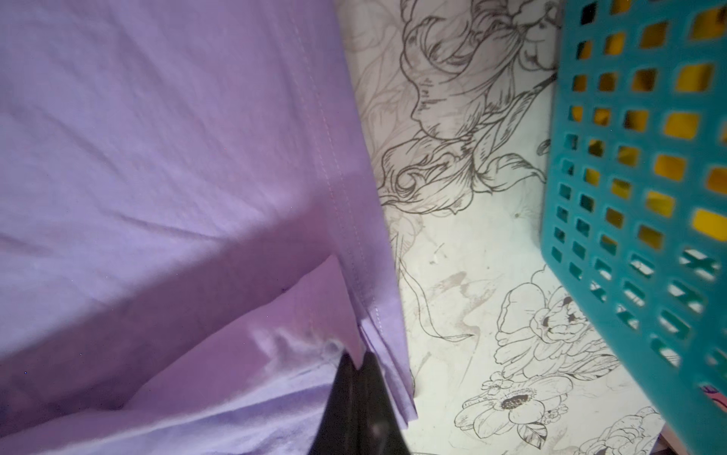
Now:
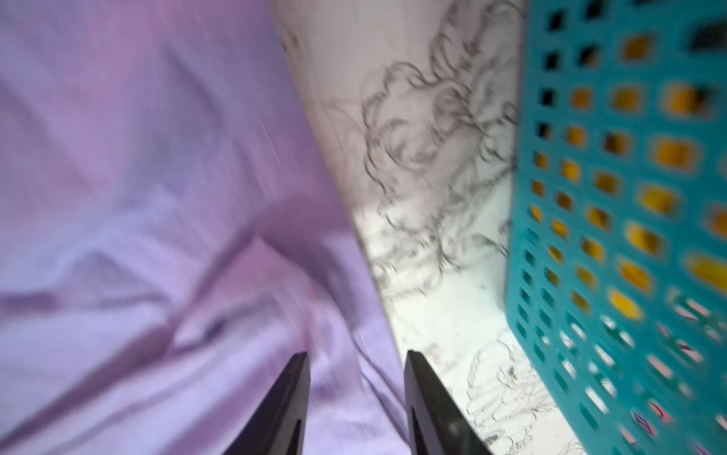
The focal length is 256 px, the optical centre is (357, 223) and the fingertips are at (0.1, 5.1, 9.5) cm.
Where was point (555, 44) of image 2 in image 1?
out of view
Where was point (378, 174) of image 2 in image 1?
[412, 74]
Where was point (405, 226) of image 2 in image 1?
[438, 136]
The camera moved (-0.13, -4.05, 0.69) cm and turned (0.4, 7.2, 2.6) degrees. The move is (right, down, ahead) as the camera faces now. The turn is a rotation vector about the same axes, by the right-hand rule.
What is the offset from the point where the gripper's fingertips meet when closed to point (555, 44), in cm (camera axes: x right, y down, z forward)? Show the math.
Same point in image 1: out of view, so can't triangulate
Depth by eye: about 8.4 cm
Right of the camera: about 6.5 cm
Down from the camera: about -5.5 cm
From the fingertips = (right, down, depth) - fingertips = (6.5, -5.5, 8.4) - (0.1, 5.1, 9.5) = (6.4, -10.6, -1.1) cm
Is that point where the fingertips would close? no
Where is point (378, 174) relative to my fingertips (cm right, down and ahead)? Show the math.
Same point in image 1: (412, 74)
Lens distortion: small
With the camera's turn undone = (412, 74) rotated by (-0.4, -7.2, -2.6) degrees = (372, 77)
Shift in y = 77 - 174 = -97 px
Pixels from centre = 77 - 223 = -146 px
Depth = (focal length * move down - pixels from centre * move ahead) / shift = (256 * (-4.05) - (-146) * 0.69) / (-97) = (-1036.8 - (-100.74)) / (-97) = -936.06 / (-97) = 9.7 cm
Right of the camera: about 0.8 cm
Down from the camera: about -1.7 cm
From the fingertips = (right, down, depth) - fingertips = (0.8, -1.7, 9.7) - (0.1, 5.1, 9.5) = (0.7, -6.8, 0.2) cm
Is that point where the fingertips would close? no
